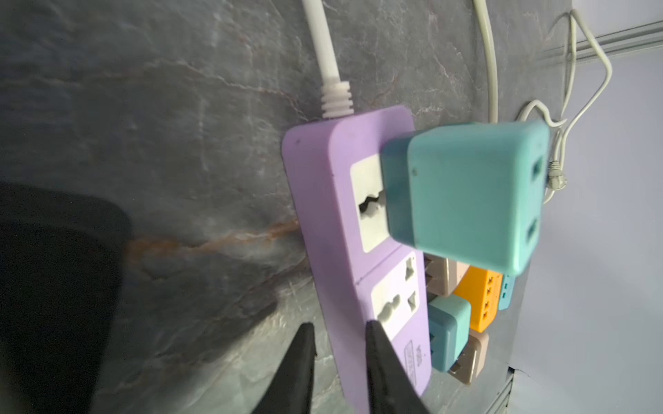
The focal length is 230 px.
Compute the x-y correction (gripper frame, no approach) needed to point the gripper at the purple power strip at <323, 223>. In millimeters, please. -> 4 millimeters left; 41 millimeters up
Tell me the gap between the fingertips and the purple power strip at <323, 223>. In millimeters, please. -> approx. 44 millimeters
